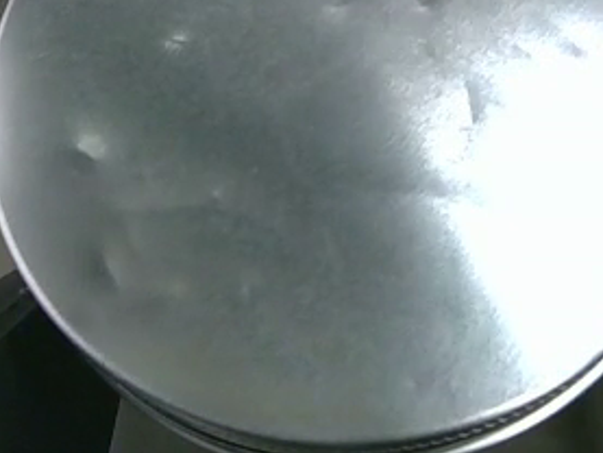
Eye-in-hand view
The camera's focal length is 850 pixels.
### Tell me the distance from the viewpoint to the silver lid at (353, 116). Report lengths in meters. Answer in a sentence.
From the lens, the silver lid at (353, 116) is about 0.089 m away.

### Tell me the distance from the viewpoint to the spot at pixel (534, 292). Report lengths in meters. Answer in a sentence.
From the lens, the spot at pixel (534, 292) is about 0.083 m away.

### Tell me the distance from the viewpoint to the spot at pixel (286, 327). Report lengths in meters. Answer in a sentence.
From the lens, the spot at pixel (286, 327) is about 0.085 m away.

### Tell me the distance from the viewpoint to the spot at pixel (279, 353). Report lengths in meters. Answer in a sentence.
From the lens, the spot at pixel (279, 353) is about 0.084 m away.

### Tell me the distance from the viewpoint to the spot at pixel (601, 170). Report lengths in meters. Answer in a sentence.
From the lens, the spot at pixel (601, 170) is about 0.085 m away.

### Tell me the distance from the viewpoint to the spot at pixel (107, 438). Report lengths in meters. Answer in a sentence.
From the lens, the spot at pixel (107, 438) is about 0.135 m away.

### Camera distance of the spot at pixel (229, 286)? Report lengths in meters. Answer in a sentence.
From the lens, the spot at pixel (229, 286) is about 0.086 m away.

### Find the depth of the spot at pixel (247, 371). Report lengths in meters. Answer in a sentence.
The range from the camera to the spot at pixel (247, 371) is 0.084 m.

